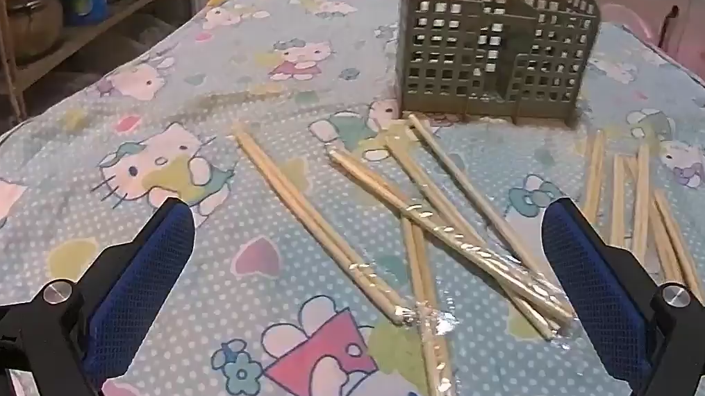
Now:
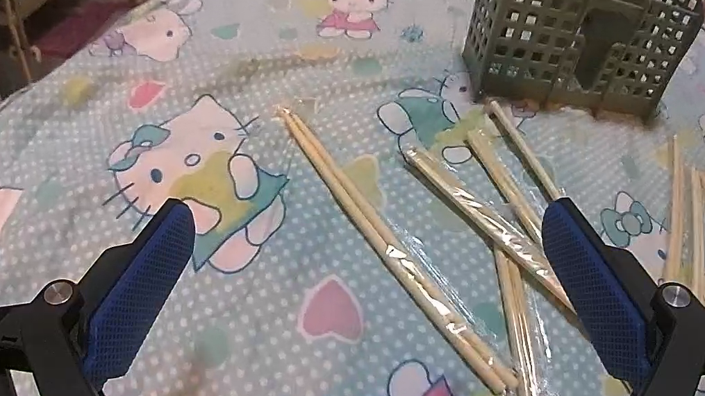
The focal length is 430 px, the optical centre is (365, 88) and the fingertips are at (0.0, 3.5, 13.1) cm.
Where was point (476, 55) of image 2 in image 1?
[399, 81]
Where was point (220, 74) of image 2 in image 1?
[187, 106]
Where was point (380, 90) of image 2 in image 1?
[315, 113]
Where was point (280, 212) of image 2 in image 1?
[225, 193]
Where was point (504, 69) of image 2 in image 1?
[420, 88]
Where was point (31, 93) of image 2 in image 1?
[38, 120]
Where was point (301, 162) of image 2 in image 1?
[245, 162]
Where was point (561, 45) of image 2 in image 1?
[467, 61]
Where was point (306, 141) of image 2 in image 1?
[251, 149]
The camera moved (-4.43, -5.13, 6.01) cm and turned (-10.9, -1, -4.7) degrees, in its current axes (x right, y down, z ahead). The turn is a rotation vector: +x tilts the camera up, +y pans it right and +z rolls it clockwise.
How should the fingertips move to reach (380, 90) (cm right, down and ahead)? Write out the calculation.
Same point in image 1: (315, 113)
Lens distortion: small
Corrected for the turn = (315, 113) rotated by (10.9, 1, 4.7) degrees = (324, 27)
Parallax in y = 27 − 90 = -63 px
Pixels from centre = 27 − 88 = -61 px
Depth = (focal length × move down − pixels from centre × move ahead) ÷ parallax = (430 × (-5.13) − (-61) × 6.01) ÷ (-63) = (-2205.9 − (-366.61)) ÷ (-63) = -1839.29 ÷ (-63) = 29.2 cm
Right of the camera = (x − centre x) × depth ÷ focal length = (380 − 365) × 29.2 ÷ 430 = 1.0 cm
Down from the camera = (y − centre y) × depth ÷ focal length = (90 − 88) × 29.2 ÷ 430 = 0.1 cm
Offset = (right, down, depth) − fingertips = (1.0, 0.1, 29.2) − (0.0, 3.5, 13.1) = (1.0, -3.4, 16.1) cm
Between the fingers? no
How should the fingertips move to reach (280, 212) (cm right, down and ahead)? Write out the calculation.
Same point in image 1: (225, 193)
Lens distortion: small
Corrected for the turn = (225, 193) rotated by (10.9, 1, 4.7) degrees = (232, 98)
Parallax in y = 98 − 212 = -114 px
Pixels from centre = 98 − 88 = 10 px
Depth = (focal length × move down − pixels from centre × move ahead) ÷ parallax = (430 × (-5.13) − 10 × 6.01) ÷ (-114) = (-2205.9 − 60.1) ÷ (-114) = -2266 ÷ (-114) = 19.9 cm
Right of the camera ≈ -4.1 cm
Down from the camera ≈ 6.0 cm
Offset = (right, down, depth) − fingertips = (-4.1, 6.0, 19.9) − (0.0, 3.5, 13.1) = (-4.1, 2.5, 6.8) cm
Between the fingers? no
